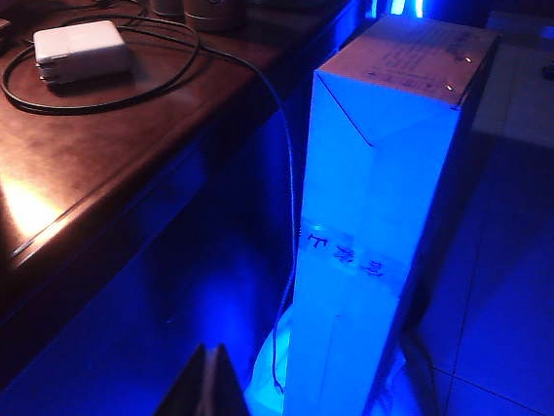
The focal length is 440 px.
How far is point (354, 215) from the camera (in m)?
0.404
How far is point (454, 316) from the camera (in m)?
1.032
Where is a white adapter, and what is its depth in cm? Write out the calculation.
Position in the image: (82, 51)
Edges: (36, 62), (127, 44)
Apparent span = sqrt((127 - 36)^2 + (62 - 44)^2) = 93 px
True span ≈ 7.9 cm
Depth = focal length * true span / apparent span = 440 * 7.9 / 93 = 37.4 cm
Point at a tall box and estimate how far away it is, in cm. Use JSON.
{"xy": [392, 193], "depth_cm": 37.0}
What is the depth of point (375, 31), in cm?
41.4
